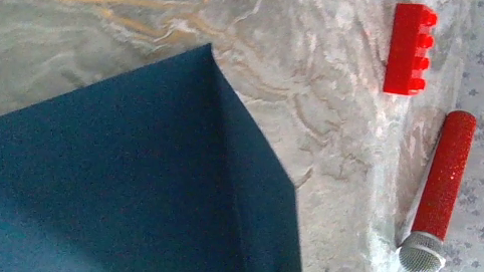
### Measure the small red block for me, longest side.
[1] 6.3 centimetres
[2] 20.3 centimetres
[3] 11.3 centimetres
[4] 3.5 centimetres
1

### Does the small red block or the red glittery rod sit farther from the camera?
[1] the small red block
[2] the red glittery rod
2

